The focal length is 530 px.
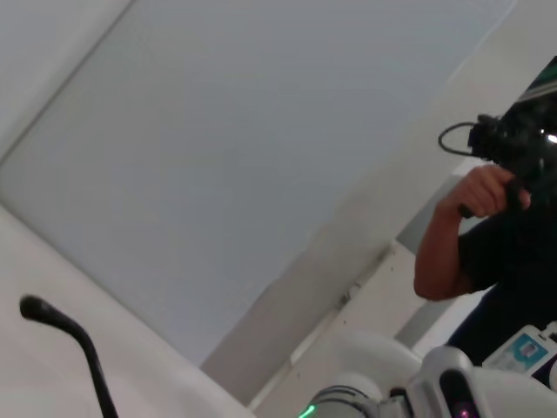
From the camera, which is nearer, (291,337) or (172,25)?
(172,25)

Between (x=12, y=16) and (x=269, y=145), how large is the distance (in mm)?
293

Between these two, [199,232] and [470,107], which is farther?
[470,107]

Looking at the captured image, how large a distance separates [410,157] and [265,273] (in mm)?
830

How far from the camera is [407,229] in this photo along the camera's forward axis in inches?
54.66

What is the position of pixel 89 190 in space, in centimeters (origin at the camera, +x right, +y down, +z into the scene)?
(-21.9, -2.5, 63.7)

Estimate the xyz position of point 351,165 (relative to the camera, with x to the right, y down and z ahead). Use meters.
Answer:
(0.095, -0.055, 0.640)

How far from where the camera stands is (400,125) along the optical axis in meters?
0.64

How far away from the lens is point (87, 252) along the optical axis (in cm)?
64.6

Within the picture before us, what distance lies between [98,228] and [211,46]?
255 millimetres

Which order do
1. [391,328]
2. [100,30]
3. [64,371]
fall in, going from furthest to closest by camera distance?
[391,328]
[100,30]
[64,371]

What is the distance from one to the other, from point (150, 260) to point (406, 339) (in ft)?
2.71

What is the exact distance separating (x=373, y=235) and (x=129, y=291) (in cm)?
85.7

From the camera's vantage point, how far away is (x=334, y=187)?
642 mm

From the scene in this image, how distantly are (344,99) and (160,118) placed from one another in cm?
21.8

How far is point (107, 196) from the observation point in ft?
2.10

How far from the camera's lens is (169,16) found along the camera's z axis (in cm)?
61.4

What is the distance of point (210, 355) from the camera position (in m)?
0.67

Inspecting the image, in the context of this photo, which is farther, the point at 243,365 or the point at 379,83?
the point at 243,365

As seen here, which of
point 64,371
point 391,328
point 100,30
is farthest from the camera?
point 391,328

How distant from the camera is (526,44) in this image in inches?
53.40

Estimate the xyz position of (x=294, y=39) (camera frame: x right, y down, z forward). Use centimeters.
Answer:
(2.5, -20.0, 62.1)

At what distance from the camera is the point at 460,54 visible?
2.061 feet
